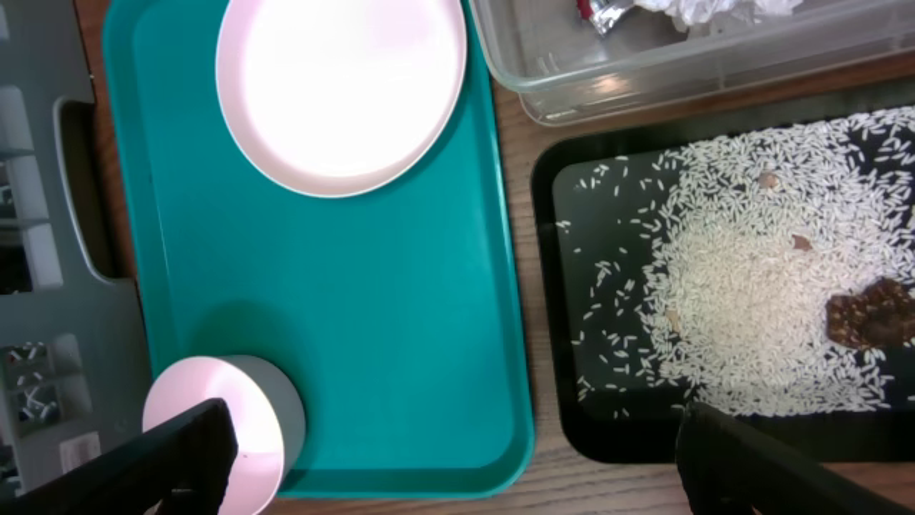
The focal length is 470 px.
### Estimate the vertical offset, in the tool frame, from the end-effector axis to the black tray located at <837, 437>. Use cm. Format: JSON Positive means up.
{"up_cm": -13.4}

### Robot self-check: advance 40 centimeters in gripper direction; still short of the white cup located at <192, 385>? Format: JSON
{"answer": false}

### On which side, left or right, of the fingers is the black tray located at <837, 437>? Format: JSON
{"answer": "right"}

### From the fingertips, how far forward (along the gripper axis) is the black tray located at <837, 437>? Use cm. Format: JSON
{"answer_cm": 12.8}

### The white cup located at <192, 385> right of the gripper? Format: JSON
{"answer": false}

